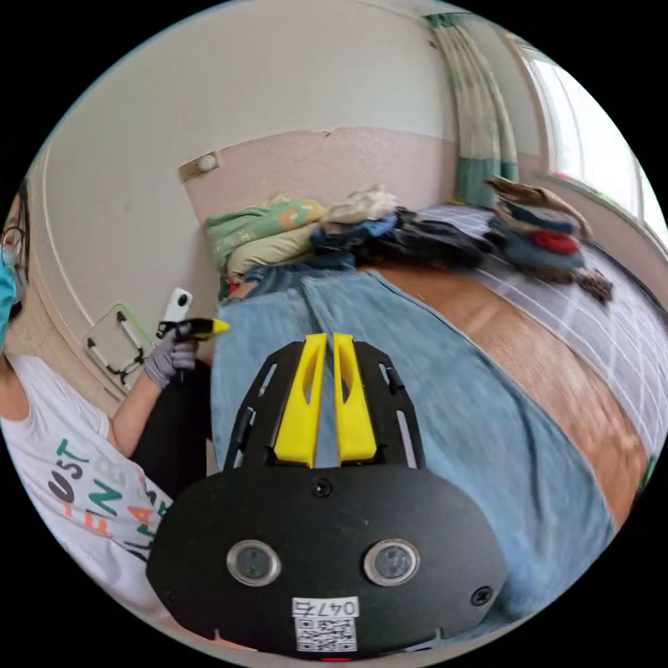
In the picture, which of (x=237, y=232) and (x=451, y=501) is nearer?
(x=451, y=501)

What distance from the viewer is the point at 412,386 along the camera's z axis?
0.376 meters

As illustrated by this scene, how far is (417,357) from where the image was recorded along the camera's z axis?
1.389 feet

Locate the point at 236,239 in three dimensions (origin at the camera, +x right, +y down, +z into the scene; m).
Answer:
(-0.606, -0.622, 1.000)

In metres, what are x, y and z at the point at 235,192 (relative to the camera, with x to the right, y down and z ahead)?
(-0.741, -1.094, 1.076)

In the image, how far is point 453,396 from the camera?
34.9 cm

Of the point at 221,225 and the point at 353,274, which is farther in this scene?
the point at 221,225

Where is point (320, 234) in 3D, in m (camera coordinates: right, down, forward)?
(-0.082, -0.530, 0.887)

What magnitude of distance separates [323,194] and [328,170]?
0.725 feet

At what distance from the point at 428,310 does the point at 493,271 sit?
0.487 meters

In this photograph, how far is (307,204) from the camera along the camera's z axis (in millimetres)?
1071

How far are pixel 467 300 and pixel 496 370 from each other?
30.5 cm

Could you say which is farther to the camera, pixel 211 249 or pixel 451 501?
pixel 211 249

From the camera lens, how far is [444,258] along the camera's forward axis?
0.711 m

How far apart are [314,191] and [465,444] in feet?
5.899

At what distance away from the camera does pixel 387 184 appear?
1.495 m

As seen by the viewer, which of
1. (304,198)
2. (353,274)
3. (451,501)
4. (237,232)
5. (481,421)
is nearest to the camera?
(451,501)

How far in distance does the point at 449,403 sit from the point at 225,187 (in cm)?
174.3

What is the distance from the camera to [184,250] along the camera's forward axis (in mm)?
1107

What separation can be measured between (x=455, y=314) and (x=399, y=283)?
25.2 centimetres

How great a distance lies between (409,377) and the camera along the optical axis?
39.0 cm

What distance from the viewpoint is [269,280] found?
2.814ft

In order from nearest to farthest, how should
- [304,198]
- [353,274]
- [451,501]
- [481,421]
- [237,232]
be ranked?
[451,501] < [481,421] < [353,274] < [237,232] < [304,198]
